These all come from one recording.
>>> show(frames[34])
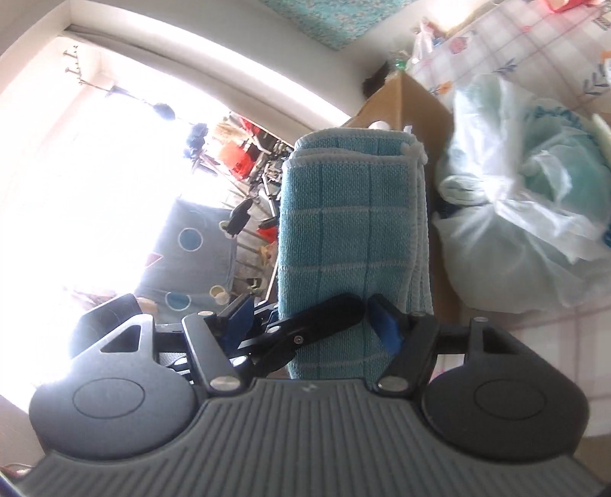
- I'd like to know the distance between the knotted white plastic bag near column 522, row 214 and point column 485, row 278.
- 0.07m.
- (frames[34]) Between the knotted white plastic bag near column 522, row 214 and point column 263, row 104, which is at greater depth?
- Point column 263, row 104.
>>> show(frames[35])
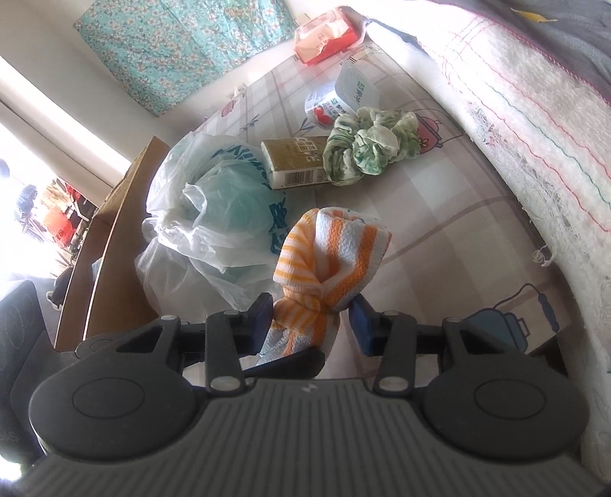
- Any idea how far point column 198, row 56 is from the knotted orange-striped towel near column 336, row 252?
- 2.03m.
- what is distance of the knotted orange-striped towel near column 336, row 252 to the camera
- 0.13m.
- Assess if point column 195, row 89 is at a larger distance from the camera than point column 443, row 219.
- Yes.
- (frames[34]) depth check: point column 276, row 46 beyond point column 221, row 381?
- Yes.
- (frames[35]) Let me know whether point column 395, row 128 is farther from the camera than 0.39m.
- No.
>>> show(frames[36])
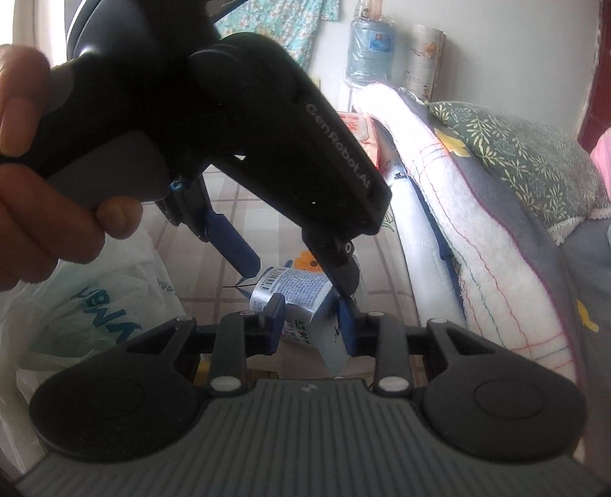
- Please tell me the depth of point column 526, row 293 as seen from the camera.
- 0.16m.
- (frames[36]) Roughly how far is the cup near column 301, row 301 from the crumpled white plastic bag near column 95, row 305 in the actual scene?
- 0.12m.
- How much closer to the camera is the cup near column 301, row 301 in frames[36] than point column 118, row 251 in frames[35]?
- 0.15m.
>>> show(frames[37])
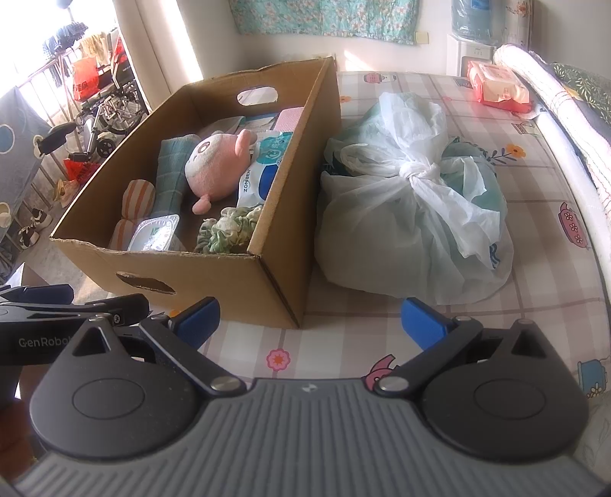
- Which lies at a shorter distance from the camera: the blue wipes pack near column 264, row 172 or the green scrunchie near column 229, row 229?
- The green scrunchie.
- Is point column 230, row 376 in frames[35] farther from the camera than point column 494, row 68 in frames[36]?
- No.
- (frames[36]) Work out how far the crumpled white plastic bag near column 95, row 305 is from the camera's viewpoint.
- 0.12m.
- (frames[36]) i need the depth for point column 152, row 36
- 0.06m.
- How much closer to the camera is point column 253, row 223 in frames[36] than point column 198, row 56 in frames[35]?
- 1.26m.
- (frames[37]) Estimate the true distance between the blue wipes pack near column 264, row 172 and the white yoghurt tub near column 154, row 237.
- 0.15m.
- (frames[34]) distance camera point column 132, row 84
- 2.36m.
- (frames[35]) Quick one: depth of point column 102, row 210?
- 0.53m.
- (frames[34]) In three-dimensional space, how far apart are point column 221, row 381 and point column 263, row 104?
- 1.95m.
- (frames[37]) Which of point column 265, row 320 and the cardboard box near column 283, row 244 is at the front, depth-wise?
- The cardboard box near column 283, row 244.
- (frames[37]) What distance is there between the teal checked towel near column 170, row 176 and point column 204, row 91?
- 0.22m.
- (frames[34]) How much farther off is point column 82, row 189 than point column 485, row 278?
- 1.85m.
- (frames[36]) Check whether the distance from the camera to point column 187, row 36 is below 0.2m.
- Yes.
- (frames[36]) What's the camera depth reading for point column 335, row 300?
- 0.14m.
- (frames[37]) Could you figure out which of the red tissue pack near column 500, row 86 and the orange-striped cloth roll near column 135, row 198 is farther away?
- The red tissue pack.
